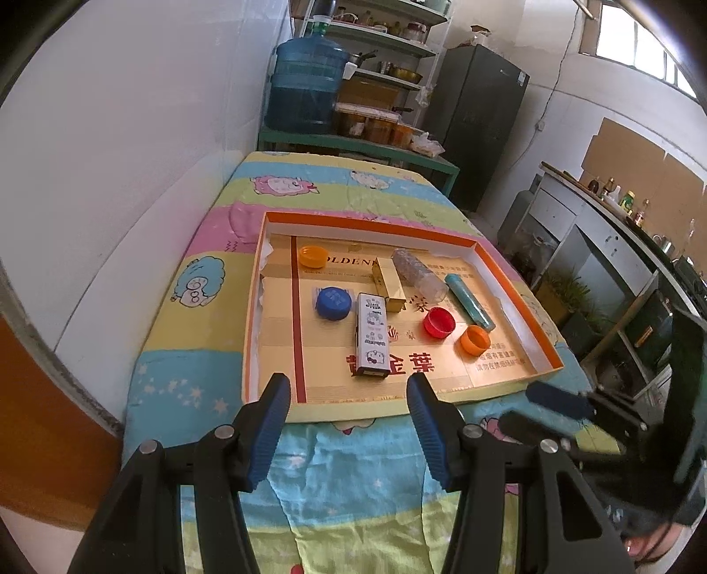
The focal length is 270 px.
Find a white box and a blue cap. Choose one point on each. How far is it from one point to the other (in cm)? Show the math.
White box: at (372, 336), depth ~ 21.6 cm
Blue cap: at (334, 303), depth ~ 22.8 cm
Gap in the image plane ~ 4.1 cm
Depth gap = 22.8 - 21.6 = 1.2 cm
Total distance = sqrt(gap in the image plane**2 + depth gap**2) = sqrt(4.1**2 + 1.2**2) = 4.3 cm
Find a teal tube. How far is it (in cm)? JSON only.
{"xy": [469, 300], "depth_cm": 28.3}
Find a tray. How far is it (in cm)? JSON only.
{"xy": [503, 278], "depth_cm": 31.6}
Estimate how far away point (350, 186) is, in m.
0.499
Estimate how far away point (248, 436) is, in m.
0.074
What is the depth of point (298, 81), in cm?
69.9
